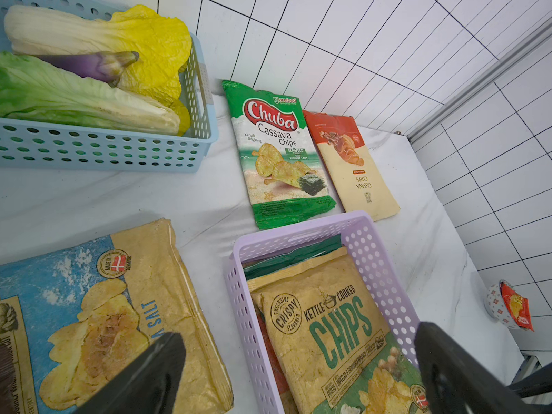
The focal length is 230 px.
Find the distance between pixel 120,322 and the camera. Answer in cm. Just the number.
23.9
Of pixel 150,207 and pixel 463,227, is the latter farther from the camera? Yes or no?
yes
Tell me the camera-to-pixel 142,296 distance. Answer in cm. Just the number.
25.6
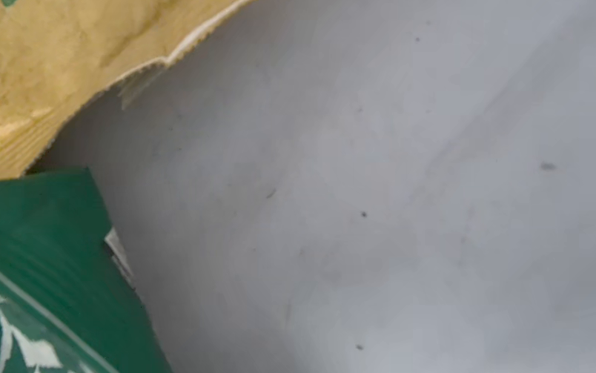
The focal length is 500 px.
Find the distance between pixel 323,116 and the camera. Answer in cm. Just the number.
10.8
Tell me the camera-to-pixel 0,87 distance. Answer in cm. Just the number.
11.2
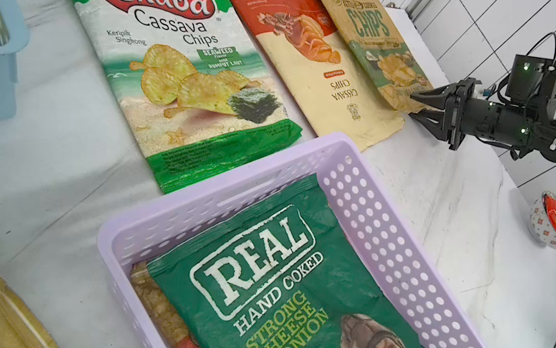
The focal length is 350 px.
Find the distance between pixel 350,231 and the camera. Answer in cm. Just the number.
39.6
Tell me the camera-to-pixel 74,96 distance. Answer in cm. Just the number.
36.7
